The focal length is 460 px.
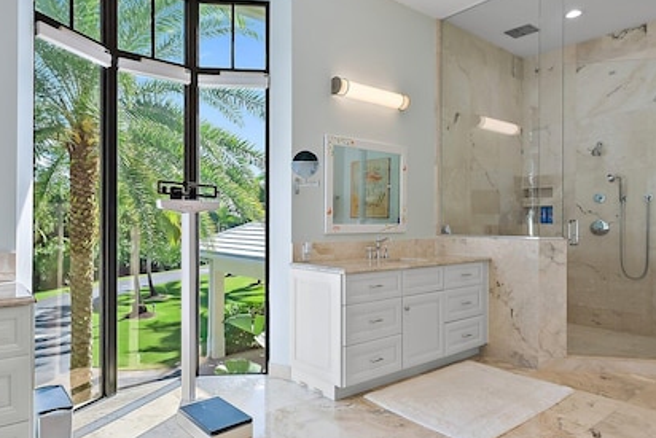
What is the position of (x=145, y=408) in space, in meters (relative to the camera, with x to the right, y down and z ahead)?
(-1.12, 1.16, 2.69)

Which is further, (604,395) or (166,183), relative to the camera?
(604,395)

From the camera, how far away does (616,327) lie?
459 centimetres

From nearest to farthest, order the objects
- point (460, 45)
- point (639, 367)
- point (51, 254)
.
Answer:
point (51, 254) < point (639, 367) < point (460, 45)

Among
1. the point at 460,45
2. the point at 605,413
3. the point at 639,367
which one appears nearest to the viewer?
the point at 605,413

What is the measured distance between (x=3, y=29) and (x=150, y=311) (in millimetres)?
1882

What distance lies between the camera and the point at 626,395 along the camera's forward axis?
340 cm

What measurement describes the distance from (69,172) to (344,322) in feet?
6.37

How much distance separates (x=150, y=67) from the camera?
2.90 meters

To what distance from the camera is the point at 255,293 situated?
3.45 m

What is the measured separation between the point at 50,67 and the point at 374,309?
2503mm

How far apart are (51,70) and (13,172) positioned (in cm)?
75

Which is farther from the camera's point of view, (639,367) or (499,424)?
(639,367)

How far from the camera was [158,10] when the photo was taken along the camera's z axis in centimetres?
303

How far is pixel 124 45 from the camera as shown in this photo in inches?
112

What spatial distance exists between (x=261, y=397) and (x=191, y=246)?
44.8 inches

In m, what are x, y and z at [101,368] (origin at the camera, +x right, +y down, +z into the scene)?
(-1.45, 0.96, 2.76)

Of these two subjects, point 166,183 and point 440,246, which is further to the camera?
point 440,246

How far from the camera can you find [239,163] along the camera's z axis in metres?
3.39

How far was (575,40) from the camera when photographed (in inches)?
194

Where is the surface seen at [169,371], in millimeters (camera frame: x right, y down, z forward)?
(-1137, 1093, 3162)

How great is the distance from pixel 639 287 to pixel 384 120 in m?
2.75

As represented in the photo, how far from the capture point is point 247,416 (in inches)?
97.7
